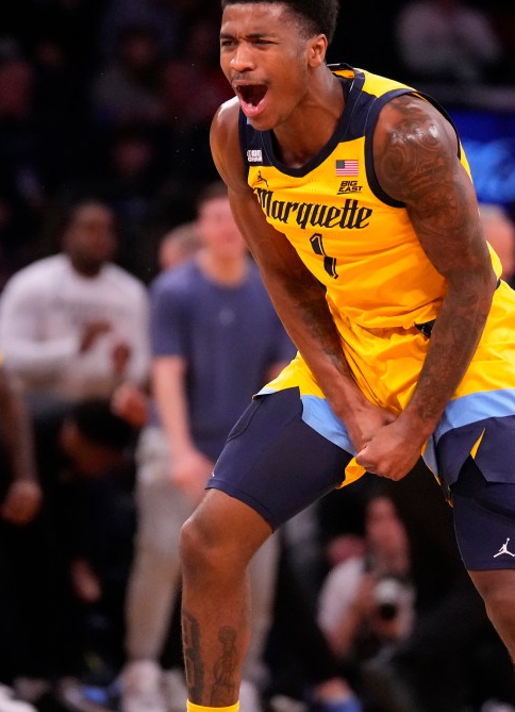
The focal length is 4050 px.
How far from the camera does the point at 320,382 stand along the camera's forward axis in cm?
845

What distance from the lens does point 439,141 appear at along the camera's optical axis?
791 centimetres

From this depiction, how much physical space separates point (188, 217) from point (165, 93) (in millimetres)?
3239

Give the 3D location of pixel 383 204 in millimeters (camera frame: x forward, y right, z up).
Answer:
(8062, 251, 301)

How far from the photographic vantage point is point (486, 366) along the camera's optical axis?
8354 millimetres

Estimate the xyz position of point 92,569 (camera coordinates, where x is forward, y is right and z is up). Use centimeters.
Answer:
(1718, -70, -91)

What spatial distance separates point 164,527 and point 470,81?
29.3 ft

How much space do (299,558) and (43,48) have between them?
6.37 metres

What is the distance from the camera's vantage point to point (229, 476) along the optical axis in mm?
8336

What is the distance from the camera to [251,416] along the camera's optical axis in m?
8.53

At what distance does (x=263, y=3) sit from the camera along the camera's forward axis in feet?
26.2

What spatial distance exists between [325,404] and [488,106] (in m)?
15.8

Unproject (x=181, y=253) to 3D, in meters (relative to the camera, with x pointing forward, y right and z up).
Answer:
(17.35, -0.33, 0.44)

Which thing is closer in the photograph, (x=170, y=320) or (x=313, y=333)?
(x=313, y=333)

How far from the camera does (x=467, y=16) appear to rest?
25.3 m

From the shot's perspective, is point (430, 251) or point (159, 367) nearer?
point (430, 251)

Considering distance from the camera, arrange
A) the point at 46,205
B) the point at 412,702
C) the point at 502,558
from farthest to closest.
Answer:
the point at 46,205 → the point at 412,702 → the point at 502,558

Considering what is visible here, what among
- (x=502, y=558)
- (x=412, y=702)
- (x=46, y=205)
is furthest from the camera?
(x=46, y=205)

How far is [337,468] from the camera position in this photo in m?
8.41

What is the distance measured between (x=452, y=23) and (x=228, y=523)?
17.2m

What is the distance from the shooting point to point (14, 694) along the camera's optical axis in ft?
54.9

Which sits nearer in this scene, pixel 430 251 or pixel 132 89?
pixel 430 251

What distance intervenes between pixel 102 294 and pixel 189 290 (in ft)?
6.44
